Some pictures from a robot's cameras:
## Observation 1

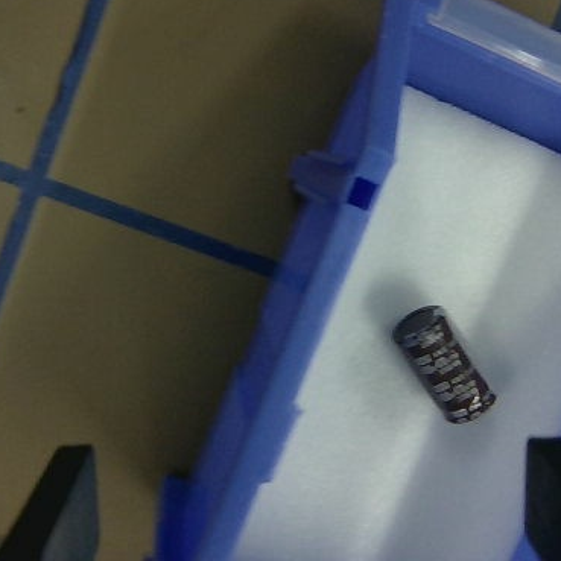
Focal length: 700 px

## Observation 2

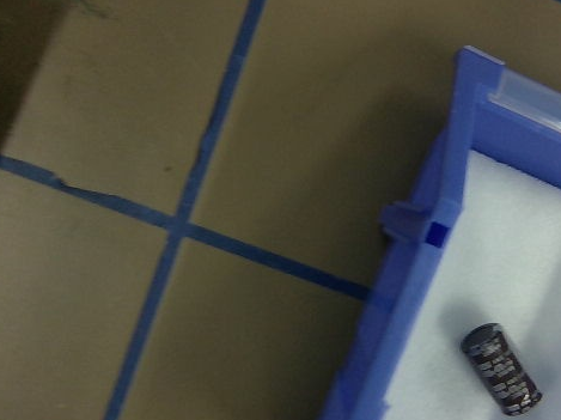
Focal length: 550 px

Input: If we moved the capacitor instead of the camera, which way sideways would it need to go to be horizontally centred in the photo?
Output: Left
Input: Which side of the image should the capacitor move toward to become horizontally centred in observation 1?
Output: Left
